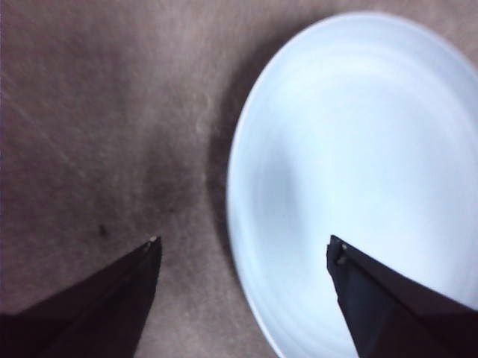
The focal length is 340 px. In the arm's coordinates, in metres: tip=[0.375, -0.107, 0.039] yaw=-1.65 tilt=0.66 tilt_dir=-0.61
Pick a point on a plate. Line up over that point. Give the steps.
Plate: pixel (355, 142)
Where the gripper would land: (220, 248)
Error right in the picture ~ 0.080 m
Error up in the picture ~ 0.059 m
Picture right, in the arm's axes = (cos(yaw), sin(yaw)) = (cos(-1.65), sin(-1.65)) = (-0.079, -0.997)
Picture up, in the arm's axes = (-sin(yaw), cos(yaw)) = (0.997, -0.079)
Move = error right * picture right + error up * picture up = 0.080 * (-0.079, -0.997) + 0.059 * (0.997, -0.079) = (0.053, -0.084) m
New position = tip + move = (0.375, -0.107) + (0.053, -0.084) = (0.428, -0.191) m
Distance to move = sqrt(0.053**2 + (-0.084)**2) = 0.099 m
Already lined up (within 0.02 m)? 0.099 >= 0.02, so no
